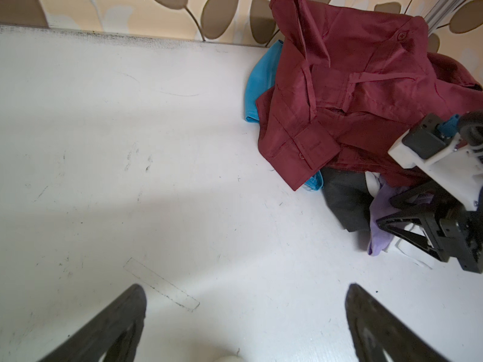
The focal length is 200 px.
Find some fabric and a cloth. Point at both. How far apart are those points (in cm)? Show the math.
Fabric: pixel (348, 198), depth ≈ 32.0 cm
Cloth: pixel (262, 77), depth ≈ 38.4 cm
Offset in the image plane ≈ 24.7 cm
Depth offset = 38.4 - 32.0 = 6.4 cm
Total distance = √(offset in the image plane² + depth offset²) = √(24.7² + 6.4²) = 25.5 cm
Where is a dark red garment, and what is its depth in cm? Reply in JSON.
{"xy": [360, 82], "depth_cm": 31.4}
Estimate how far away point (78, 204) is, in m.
0.229
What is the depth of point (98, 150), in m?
0.262
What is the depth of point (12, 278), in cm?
18.7
